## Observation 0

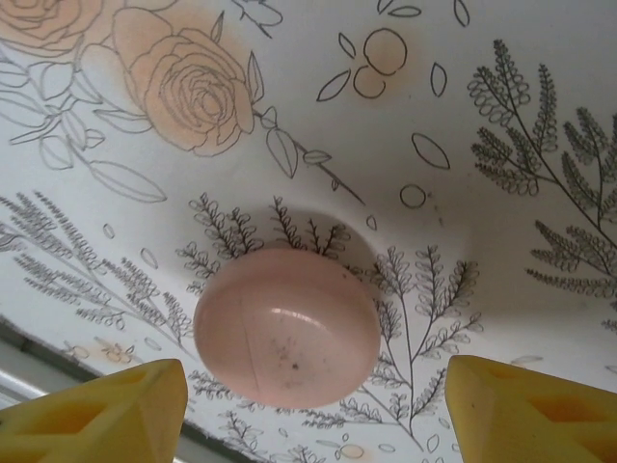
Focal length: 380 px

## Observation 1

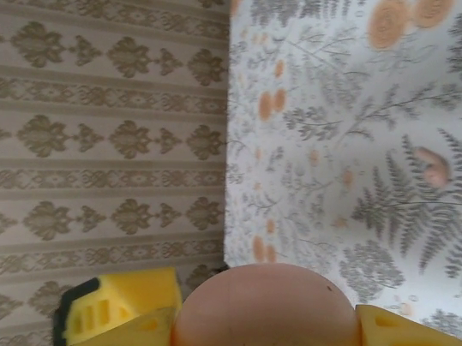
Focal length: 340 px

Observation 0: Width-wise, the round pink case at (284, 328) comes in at 4.7 cm.
